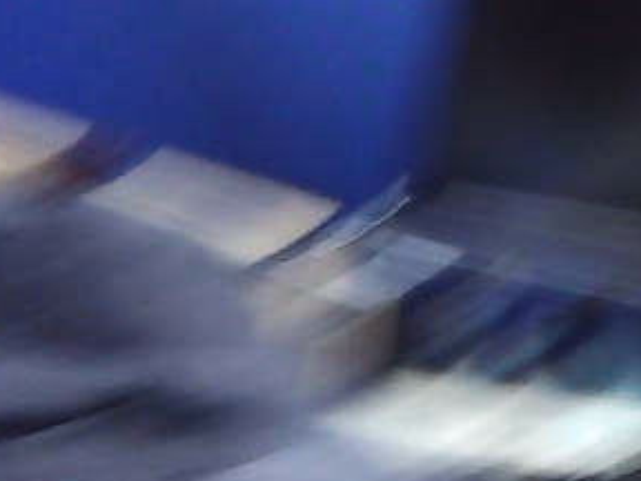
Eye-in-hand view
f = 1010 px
Determine whether the surface at (604, 228) or the surface at (263, 359) is closer to the camera.
The surface at (263, 359) sits closer.
In this picture, how far from the camera is the surface at (375, 370) (inches)?
Its depth is about 18.3 in.
Who's farther from the camera here, the surface at (535, 152) or the surface at (566, 355)?
That would be the surface at (566, 355).
what's the real distance the surface at (535, 152) to the surface at (566, 355)
Use inches.
That's roughly 5.2 in.
Report the point-to-point distance between the surface at (410, 355) and the surface at (361, 72). Use inches.
My estimate is 5.9 in.
Please tell me the depth of the surface at (361, 72) as seen from the camera. Use inches.
Close to 20.9 in.
Say the depth of the surface at (410, 355). Use inches.
Around 19.0 in.
